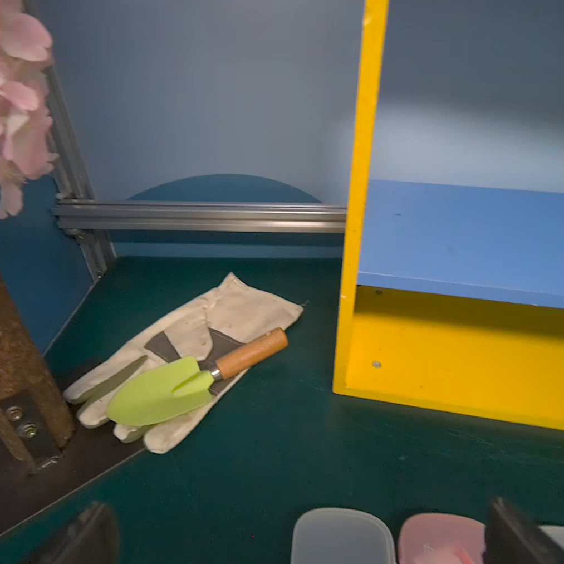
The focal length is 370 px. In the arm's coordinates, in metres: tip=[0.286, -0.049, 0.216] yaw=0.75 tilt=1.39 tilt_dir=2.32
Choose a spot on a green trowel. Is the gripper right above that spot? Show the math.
Green trowel: at (168, 390)
Spot straight below the gripper: below the picture
Error right in the picture ≈ -0.132 m
Error up in the picture ≈ 0.201 m
Picture right, in the arm's axes = (cos(yaw), sin(yaw)) = (cos(0.75), sin(0.75)) = (0.732, 0.682)
Picture up, in the arm's axes = (-sin(yaw), cos(yaw)) = (-0.682, 0.732)
Move = error right × picture right + error up × picture up = -0.132 × (0.732, 0.682) + 0.201 × (-0.682, 0.732) = (-0.234, 0.057) m
Target = tip + move = (0.286, -0.049) + (-0.234, 0.057) = (0.052, 0.008) m
Length of the move = √((-0.234)² + 0.057²) = 0.241 m
Lined up (within 0.02 m)? 0.241 ≥ 0.02, so no
